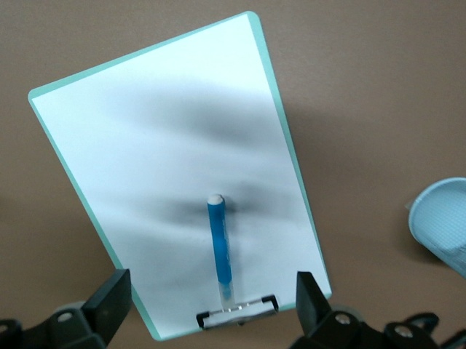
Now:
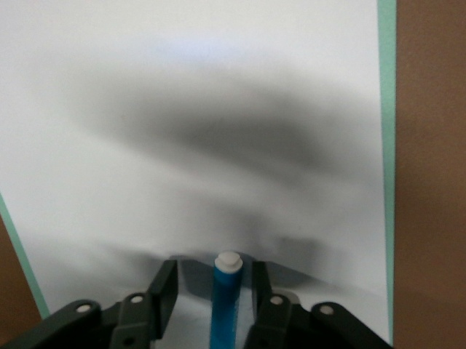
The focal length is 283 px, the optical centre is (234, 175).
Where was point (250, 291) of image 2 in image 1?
[230, 217]
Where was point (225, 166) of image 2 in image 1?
[203, 148]
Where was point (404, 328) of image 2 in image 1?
[320, 220]
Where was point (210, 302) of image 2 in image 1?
[209, 227]
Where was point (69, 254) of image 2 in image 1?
[124, 216]
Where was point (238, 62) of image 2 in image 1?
[199, 94]
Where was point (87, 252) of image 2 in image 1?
[135, 213]
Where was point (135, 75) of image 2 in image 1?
[147, 109]
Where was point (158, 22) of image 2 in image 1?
[155, 81]
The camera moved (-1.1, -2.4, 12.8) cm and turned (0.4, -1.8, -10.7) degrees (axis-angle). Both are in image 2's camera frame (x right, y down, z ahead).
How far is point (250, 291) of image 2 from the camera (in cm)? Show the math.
Same point in image 1: (230, 217)
Lens distortion: small
Corrected for the turn = (230, 217) rotated by (-0.4, 1.8, 10.7) degrees = (231, 218)
Parallax in y = 218 − 291 = -73 px
Pixels from centre = 218 − 175 = 43 px
Depth = (focal length × move down − pixels from centre × move ahead) / parallax = (283 × (-2.4) − 43 × 12.8) / (-73) = (-679.2 − 550.4) / (-73) = -1229.6 / (-73) = 16.8 cm
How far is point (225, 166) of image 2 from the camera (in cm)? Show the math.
Same point in image 1: (203, 148)
Lens distortion: small
Corrected for the turn = (203, 148) rotated by (-0.4, 1.8, 10.7) degrees = (217, 146)
Parallax in y = 146 − 166 = -20 px
Pixels from centre = 146 − 175 = -29 px
Depth = (focal length × move down − pixels from centre × move ahead) / parallax = (283 × (-2.4) − (-29) × 12.8) / (-20) = (-679.2 − (-371.2)) / (-20) = -308 / (-20) = 15.4 cm
